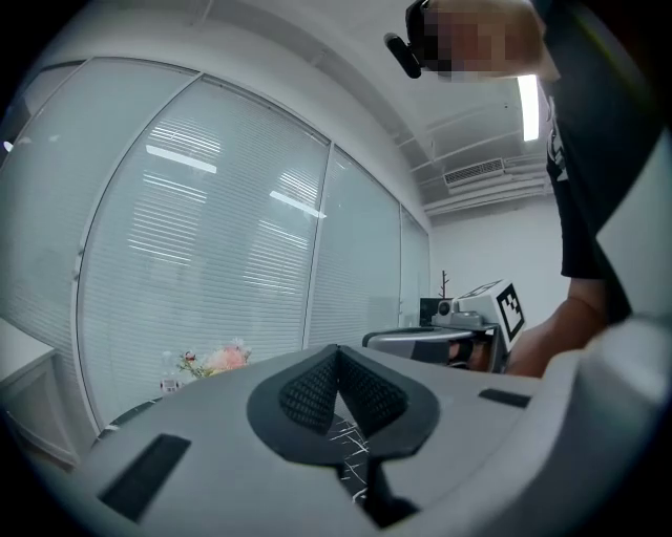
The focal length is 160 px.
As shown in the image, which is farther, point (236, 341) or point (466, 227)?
point (466, 227)

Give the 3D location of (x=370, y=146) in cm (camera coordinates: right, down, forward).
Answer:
(40.2, -141.5, 154.8)

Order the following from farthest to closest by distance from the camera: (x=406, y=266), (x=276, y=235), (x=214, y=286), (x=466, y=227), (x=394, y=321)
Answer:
(x=466, y=227) > (x=406, y=266) > (x=394, y=321) > (x=276, y=235) > (x=214, y=286)

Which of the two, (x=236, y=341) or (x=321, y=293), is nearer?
(x=236, y=341)

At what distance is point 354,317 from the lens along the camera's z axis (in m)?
1.144

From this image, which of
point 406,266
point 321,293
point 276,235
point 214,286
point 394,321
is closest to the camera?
point 214,286

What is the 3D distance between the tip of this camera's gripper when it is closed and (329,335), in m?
0.945

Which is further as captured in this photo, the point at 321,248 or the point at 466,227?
the point at 466,227

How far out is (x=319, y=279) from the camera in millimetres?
961

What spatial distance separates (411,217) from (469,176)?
44.21 inches

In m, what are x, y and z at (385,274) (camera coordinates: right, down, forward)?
(0.484, 0.060, 1.477)

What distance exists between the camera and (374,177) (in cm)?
150.0

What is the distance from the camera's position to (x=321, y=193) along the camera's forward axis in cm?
102.4

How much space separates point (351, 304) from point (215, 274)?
2.830 ft

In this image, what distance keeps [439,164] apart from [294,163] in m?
2.677

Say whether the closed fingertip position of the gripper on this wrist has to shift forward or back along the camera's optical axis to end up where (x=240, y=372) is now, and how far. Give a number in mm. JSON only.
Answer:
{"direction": "back", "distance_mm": 43}

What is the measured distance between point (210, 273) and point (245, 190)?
0.448 m

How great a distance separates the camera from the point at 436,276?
239.8 centimetres

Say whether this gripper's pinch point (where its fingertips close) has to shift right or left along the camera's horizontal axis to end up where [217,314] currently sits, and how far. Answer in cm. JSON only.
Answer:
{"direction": "left", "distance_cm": 53.0}

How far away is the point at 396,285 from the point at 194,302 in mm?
1636

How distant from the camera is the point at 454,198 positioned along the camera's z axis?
2071 mm

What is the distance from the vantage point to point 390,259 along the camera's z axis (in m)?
1.547

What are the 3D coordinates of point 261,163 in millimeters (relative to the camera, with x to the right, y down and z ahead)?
(-420, -603, 763)

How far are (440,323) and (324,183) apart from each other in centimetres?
112.7

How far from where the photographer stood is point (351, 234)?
1.186 metres

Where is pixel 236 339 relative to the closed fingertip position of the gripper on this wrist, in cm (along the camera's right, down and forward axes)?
(-46.8, 28.0, 52.4)

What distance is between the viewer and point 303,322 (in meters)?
0.867
